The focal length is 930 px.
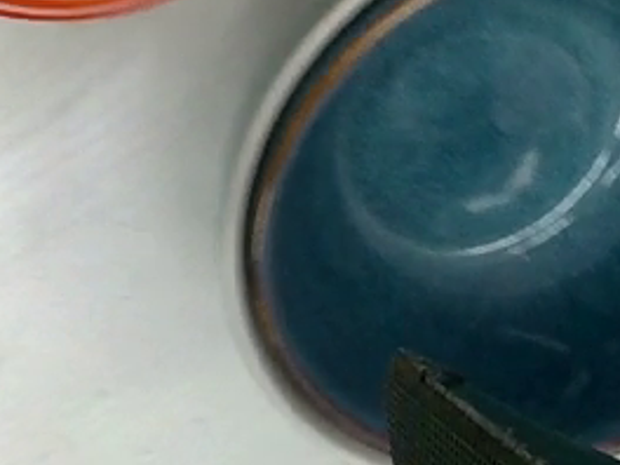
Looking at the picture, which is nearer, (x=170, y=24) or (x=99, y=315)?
(x=170, y=24)

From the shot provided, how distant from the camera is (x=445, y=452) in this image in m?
0.123

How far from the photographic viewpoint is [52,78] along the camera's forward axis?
0.811 feet

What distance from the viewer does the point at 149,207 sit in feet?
0.895

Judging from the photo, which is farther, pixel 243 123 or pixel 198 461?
pixel 198 461

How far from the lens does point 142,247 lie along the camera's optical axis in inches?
10.96

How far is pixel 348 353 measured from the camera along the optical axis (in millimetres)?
246

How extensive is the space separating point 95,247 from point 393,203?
0.293ft

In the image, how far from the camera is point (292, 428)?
0.326 m

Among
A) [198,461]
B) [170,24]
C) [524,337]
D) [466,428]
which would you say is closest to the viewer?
[466,428]

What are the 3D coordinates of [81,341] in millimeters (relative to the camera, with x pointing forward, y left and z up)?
(289, 73, -35)

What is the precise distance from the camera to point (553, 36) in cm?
26.1

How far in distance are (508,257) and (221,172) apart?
88 mm

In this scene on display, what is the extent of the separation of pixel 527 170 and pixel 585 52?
0.120 feet

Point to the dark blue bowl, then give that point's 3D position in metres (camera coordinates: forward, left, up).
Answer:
(564,156), at (0.277, -0.071, 0.022)

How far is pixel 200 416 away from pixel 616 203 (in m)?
0.146

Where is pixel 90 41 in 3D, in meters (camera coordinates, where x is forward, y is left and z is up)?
(0.245, 0.059, 0.052)

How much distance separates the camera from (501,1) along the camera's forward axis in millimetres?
254
